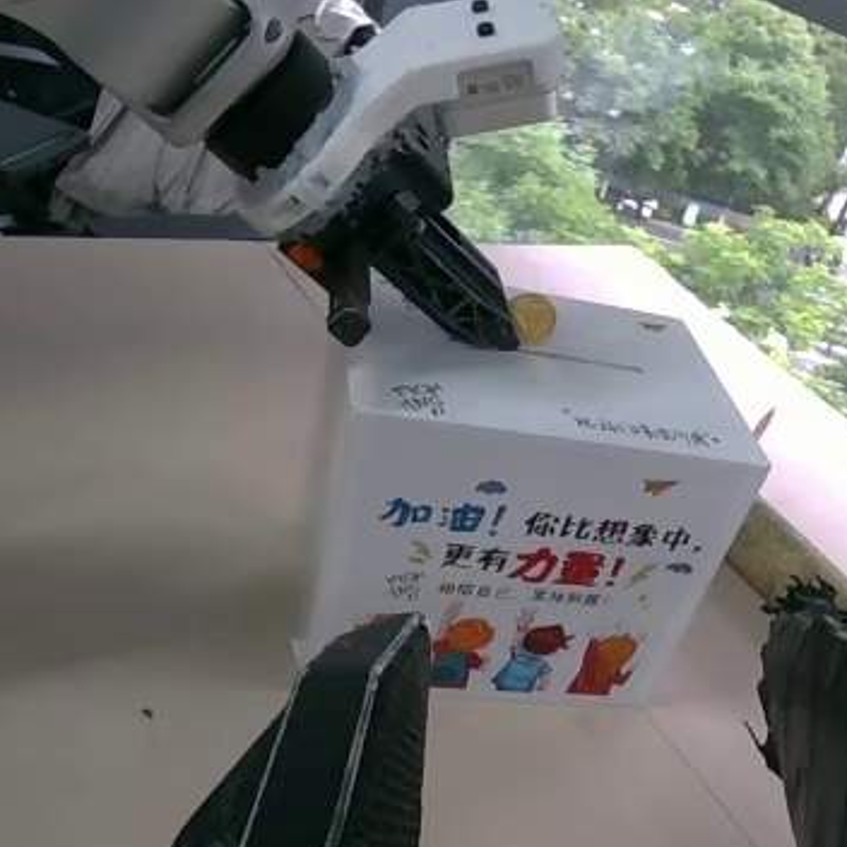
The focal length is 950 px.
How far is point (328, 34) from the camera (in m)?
0.339
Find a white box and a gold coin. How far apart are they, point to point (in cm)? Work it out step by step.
White box: at (547, 501), depth ≈ 38.1 cm
Gold coin: at (535, 316), depth ≈ 41.3 cm
Offset across the image ≈ 8.2 cm
Depth offset = 41.3 - 38.1 = 3.2 cm
Straight-line distance = sqrt(offset across the image^2 + depth offset^2) = sqrt(8.2^2 + 3.2^2) = 8.8 cm
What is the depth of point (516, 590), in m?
0.405
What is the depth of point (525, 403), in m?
0.373
